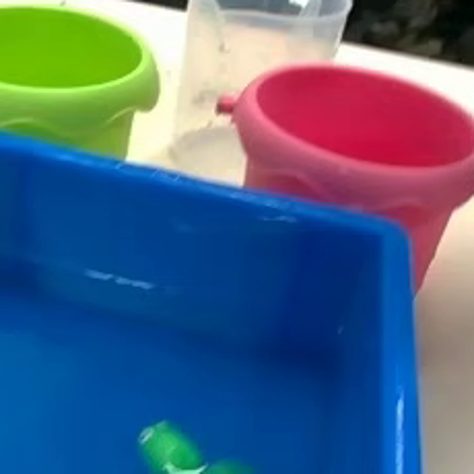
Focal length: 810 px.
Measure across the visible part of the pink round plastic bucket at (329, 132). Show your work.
Physical size ~ 10.5 cm
Endpoints: (250, 85), (455, 207)
Apparent size = sqrt((455 - 250)**2 + (207 - 85)**2) = 239 px
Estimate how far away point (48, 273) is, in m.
0.33
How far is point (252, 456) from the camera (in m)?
0.28
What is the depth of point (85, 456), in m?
0.27
